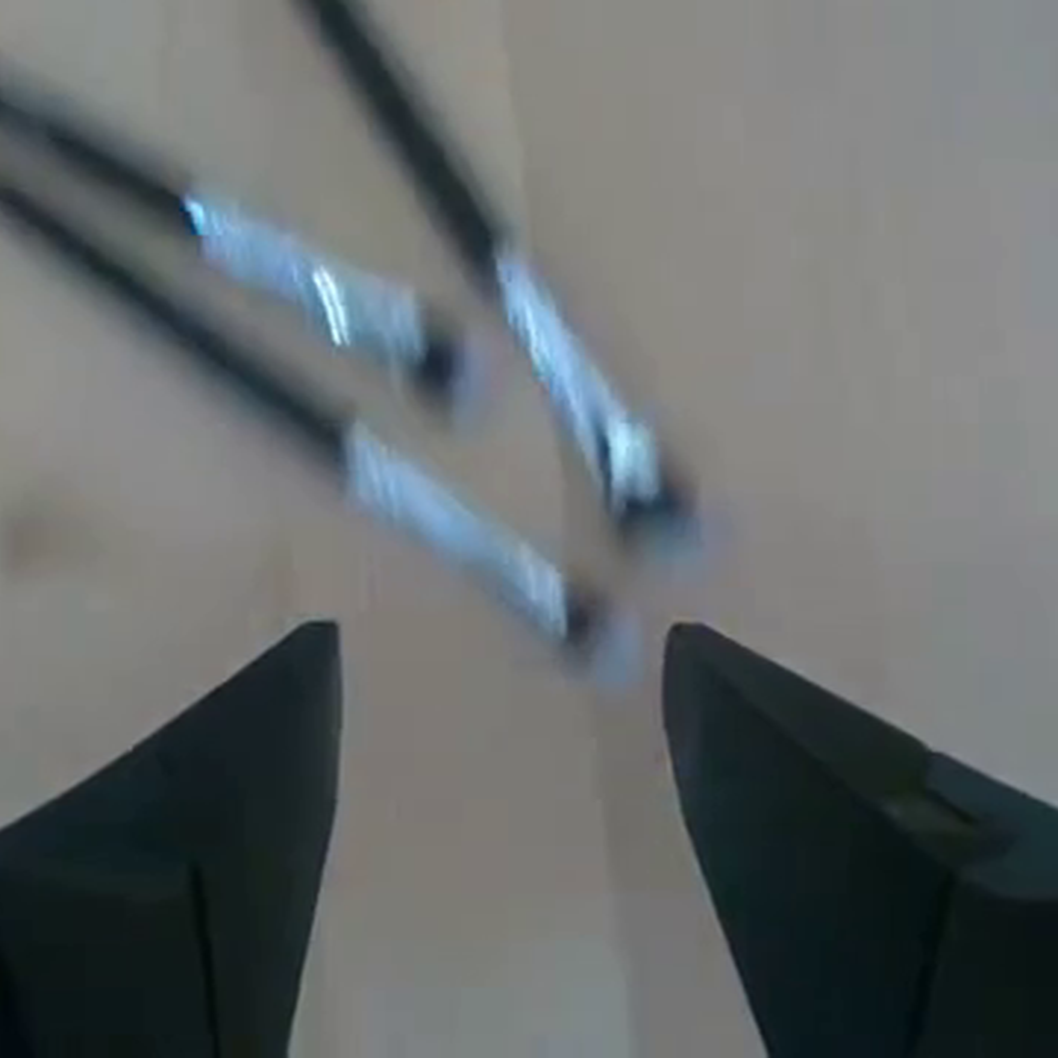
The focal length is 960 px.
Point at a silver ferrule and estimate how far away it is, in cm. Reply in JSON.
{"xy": [360, 307], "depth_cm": 16.3}
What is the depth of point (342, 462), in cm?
16.0
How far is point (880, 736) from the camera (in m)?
0.080
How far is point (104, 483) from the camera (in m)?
0.161
